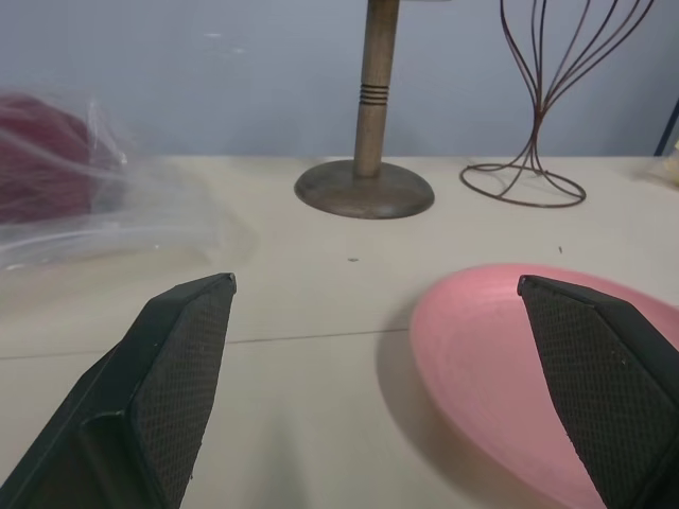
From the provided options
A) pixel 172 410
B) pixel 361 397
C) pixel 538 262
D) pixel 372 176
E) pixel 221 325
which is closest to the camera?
pixel 172 410

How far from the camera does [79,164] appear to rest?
34.5 centimetres

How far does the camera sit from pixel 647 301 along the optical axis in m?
0.299

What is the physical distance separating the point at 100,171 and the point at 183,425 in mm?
349

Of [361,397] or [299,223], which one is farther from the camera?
[299,223]

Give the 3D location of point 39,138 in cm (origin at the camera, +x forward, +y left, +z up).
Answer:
(34.5, 25.0, 9.8)

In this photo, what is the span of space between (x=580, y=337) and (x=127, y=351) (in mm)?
79

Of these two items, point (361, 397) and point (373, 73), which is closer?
point (361, 397)

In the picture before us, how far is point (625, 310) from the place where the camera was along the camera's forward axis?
0.077m

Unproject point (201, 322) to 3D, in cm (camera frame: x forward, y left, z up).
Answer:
(8.2, 2.7, -1.3)

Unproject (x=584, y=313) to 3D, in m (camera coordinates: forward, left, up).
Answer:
(0.078, -0.045, -0.011)

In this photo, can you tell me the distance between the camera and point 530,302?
0.099 meters

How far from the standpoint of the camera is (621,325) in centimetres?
7.3

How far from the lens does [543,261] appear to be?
1.284ft

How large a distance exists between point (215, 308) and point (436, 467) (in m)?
0.160

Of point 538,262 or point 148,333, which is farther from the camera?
point 538,262

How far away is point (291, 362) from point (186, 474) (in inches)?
7.49

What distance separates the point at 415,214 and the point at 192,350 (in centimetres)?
42.4

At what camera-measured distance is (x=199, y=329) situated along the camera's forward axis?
0.081 metres

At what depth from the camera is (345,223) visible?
0.451 m

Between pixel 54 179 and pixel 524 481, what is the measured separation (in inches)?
14.73

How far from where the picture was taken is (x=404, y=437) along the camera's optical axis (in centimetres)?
21.7

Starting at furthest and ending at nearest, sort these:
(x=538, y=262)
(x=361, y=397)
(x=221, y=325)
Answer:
(x=538, y=262) → (x=361, y=397) → (x=221, y=325)
